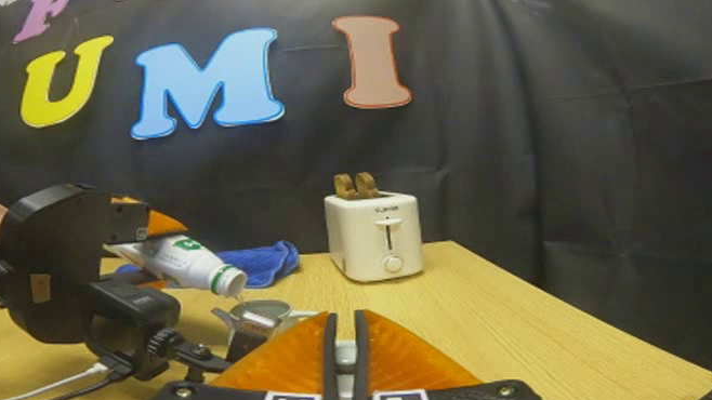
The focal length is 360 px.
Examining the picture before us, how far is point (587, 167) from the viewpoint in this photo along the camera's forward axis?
538 millimetres

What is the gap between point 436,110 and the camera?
76.3cm

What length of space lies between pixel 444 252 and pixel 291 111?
1.530 ft

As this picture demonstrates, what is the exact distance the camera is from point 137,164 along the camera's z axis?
68.4 centimetres

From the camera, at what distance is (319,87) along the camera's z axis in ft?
2.37

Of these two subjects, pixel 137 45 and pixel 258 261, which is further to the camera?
pixel 137 45

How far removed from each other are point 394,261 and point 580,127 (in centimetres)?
45.1

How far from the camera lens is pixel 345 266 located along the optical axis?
1.813 ft

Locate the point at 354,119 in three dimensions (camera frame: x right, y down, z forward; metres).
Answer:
(-0.002, -0.202, 0.741)

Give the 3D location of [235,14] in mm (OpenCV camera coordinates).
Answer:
(-294, -532, 712)

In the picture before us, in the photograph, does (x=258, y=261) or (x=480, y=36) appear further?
(x=480, y=36)

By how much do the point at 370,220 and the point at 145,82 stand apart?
66.1 cm

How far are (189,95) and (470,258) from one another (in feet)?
2.34

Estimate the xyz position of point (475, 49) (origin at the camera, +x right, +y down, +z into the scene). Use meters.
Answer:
(0.294, -0.403, 0.716)

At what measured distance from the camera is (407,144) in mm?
763

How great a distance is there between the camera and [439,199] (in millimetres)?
776

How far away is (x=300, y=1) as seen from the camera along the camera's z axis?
0.73 m

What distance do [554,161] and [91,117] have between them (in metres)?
1.07

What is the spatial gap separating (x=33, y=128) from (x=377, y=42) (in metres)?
0.95

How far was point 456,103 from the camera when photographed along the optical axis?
74.7 centimetres

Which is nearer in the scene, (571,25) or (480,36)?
(571,25)
